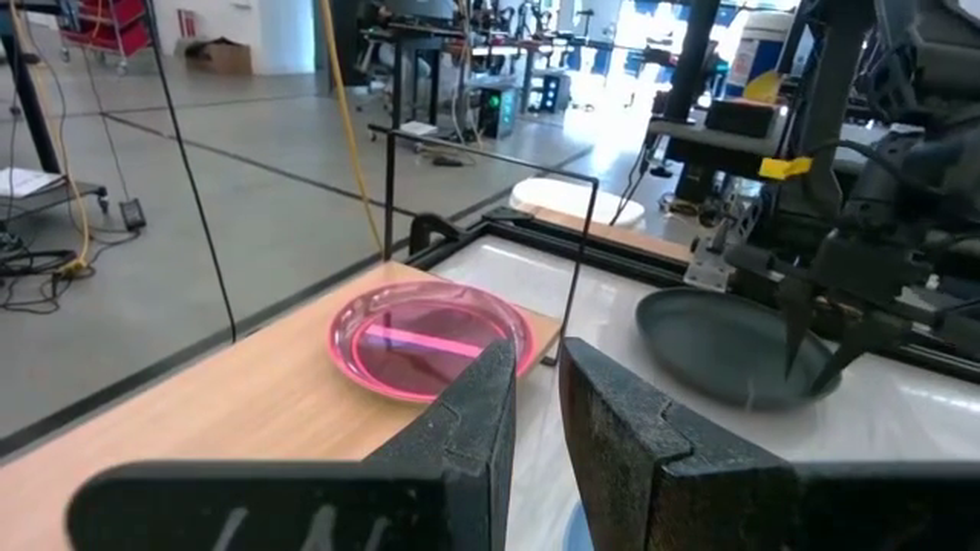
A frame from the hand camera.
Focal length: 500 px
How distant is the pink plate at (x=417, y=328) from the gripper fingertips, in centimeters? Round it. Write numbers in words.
thirty-one centimetres
